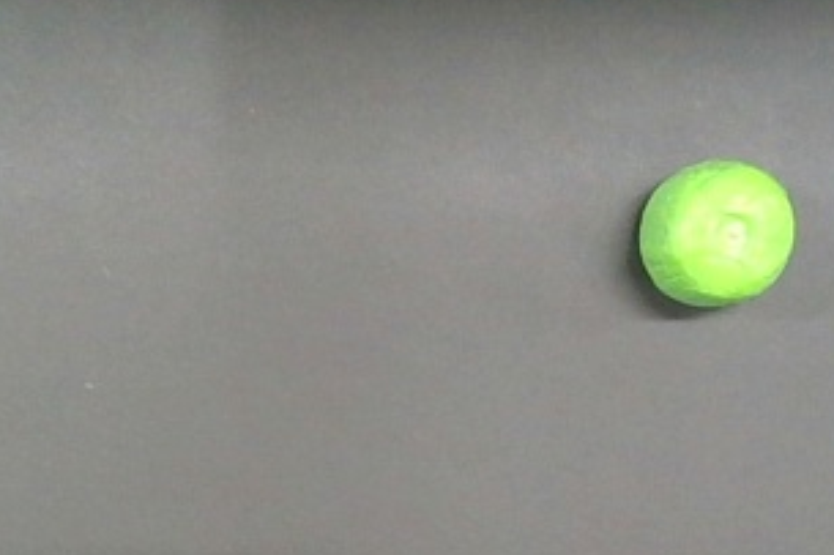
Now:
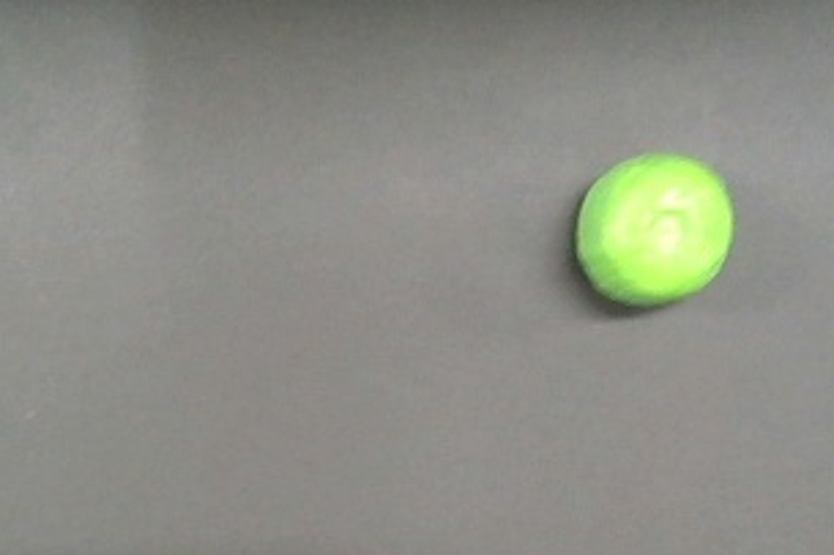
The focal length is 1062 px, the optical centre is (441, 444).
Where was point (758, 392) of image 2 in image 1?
[806, 397]
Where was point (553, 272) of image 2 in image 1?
[614, 271]
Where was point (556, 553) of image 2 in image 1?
[601, 547]
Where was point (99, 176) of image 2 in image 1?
[173, 155]
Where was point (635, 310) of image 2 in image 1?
[694, 311]
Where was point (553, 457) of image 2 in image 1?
[604, 452]
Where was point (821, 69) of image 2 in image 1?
out of view
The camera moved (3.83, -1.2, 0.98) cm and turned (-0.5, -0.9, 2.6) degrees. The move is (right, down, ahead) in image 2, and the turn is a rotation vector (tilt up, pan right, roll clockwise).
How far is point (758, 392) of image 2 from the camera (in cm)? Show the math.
Same point in image 1: (806, 397)
Lens distortion: small
Corrected for the turn = (806, 397) rotated by (0.5, 0.9, -2.6) degrees = (822, 370)
Disparity in x = 822 − 758 = 64 px
Pixels from centre = 822 − 441 = 381 px
Depth = (focal length × move right − pixels from centre × move ahead) ÷ disparity = (1062 × 3.83 − 381 × 0.98) ÷ 64 = (4067.46 − 373.38) ÷ 64 = 3694.08 ÷ 64 = 57.7 cm
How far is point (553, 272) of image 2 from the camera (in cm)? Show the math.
Same point in image 1: (614, 271)
Lens distortion: small
Corrected for the turn = (614, 271) rotated by (0.5, 0.9, -2.6) degrees = (623, 253)
Disparity in x = 623 − 553 = 70 px
Pixels from centre = 623 − 441 = 182 px
Depth = (focal length × move right − pixels from centre × move ahead) ÷ disparity = (1062 × 3.83 − 182 × 0.98) ÷ 70 = (4067.46 − 178.36) ÷ 70 = 3889.1 ÷ 70 = 55.6 cm
